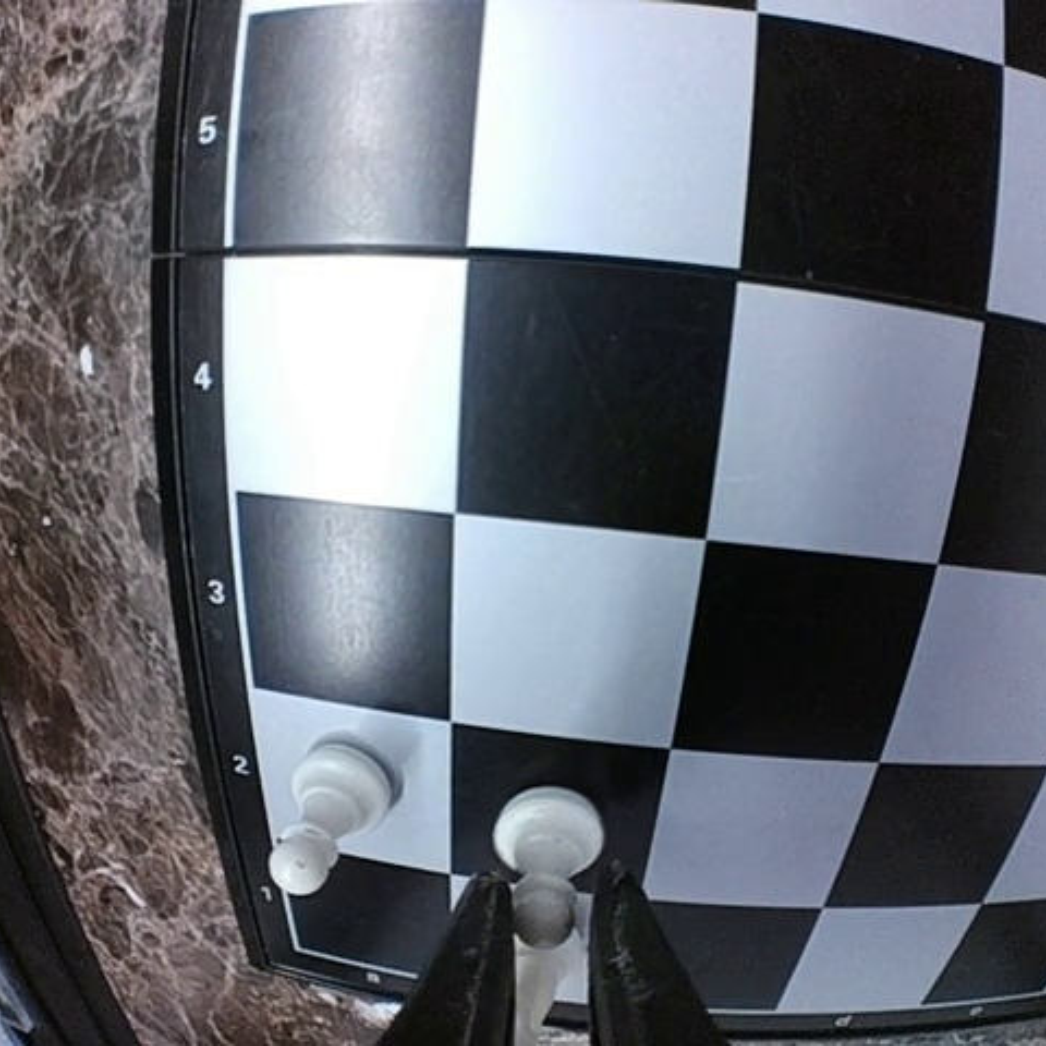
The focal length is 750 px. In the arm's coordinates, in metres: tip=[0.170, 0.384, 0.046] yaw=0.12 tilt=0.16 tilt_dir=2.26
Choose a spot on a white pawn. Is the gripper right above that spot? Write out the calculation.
White pawn: pixel (548, 833)
Spot straight below the gripper: (556, 863)
Error right in the picture ~ -0.001 m
Error up in the picture ~ 0.005 m
Picture right, in the arm's axes = (cos(yaw), sin(yaw)) = (cos(0.12), sin(0.12)) = (0.993, 0.120)
Picture up, in the arm's axes = (-sin(yaw), cos(yaw)) = (-0.120, 0.993)
Move = error right * picture right + error up * picture up = -0.001 * (0.993, 0.120) + 0.005 * (-0.120, 0.993) = (-0.002, 0.005) m
Goal = tip + move = (0.170, 0.384) + (-0.002, 0.005) = (0.168, 0.389) m
Distance to move = sqrt((-0.002)**2 + 0.005**2) = 0.005 m
Lined up (within 0.02 m)? 0.005 < 0.02, so yes
